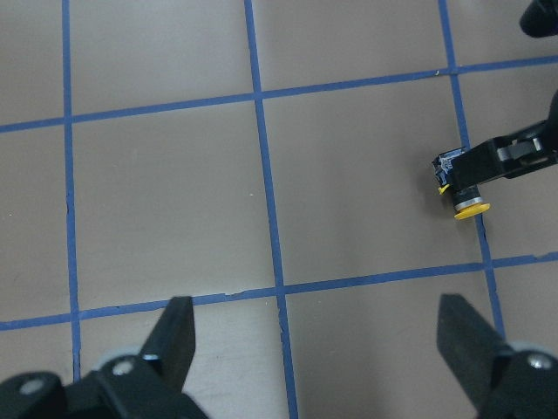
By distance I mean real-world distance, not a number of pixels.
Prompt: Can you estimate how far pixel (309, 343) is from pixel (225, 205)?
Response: Approx. 0.170 meters.

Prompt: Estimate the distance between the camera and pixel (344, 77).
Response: Approx. 0.486 meters.

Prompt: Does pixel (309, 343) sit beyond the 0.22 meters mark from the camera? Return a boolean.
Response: True

